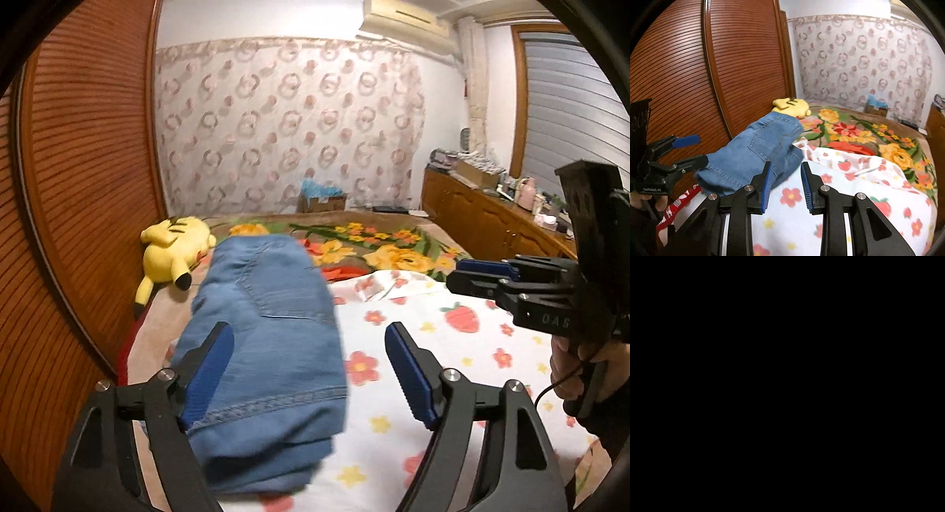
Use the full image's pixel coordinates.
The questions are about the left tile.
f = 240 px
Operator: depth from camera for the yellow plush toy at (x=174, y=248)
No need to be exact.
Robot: The depth is 76 cm.
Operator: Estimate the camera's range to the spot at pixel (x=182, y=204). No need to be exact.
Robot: I'd say 185 cm.
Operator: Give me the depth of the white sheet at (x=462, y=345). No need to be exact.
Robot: Roughly 31 cm.
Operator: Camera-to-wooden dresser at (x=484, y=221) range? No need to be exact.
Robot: 135 cm, roughly.
